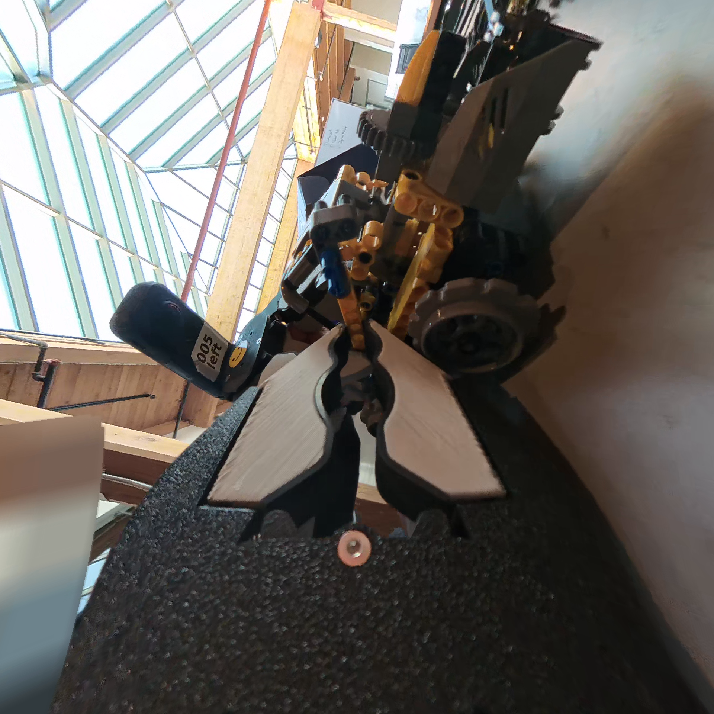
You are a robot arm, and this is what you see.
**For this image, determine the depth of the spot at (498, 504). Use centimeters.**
6 cm

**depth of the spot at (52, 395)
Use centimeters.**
304 cm

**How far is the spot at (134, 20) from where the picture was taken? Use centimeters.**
453 cm

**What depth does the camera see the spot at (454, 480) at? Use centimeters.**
7 cm

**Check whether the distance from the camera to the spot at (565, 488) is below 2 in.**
no

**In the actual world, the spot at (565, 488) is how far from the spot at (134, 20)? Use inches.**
299 in

